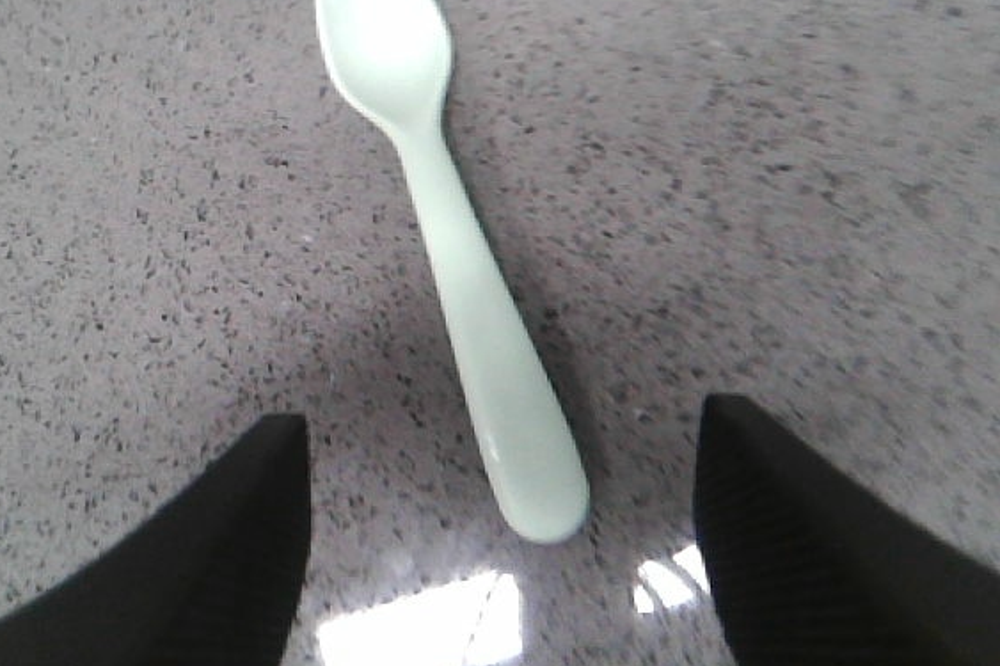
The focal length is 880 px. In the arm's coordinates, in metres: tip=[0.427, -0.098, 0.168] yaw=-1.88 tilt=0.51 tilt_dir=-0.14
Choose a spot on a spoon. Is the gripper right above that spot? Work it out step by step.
Spoon: at (382, 31)
Spot straight below the gripper: (526, 412)
Offset right in the image ≈ -0.038 m
Offset up in the image ≈ 0.098 m
Image right, in the arm's axes = (cos(yaw), sin(yaw)) = (cos(-1.88), sin(-1.88)) = (-0.304, -0.953)
Image up, in the arm's axes = (-sin(yaw), cos(yaw)) = (0.953, -0.304)
Move = offset right × image right + offset up × image up = -0.038 × (-0.304, -0.953) + 0.098 × (0.953, -0.304) = (0.105, 0.006) m
New position = tip + move = (0.427, -0.098) + (0.105, 0.006) = (0.532, -0.092) m
Distance to move = √(0.105² + 0.006²) = 0.105 m
Lined up (within 0.02 m)? 0.105 ≥ 0.02, so no
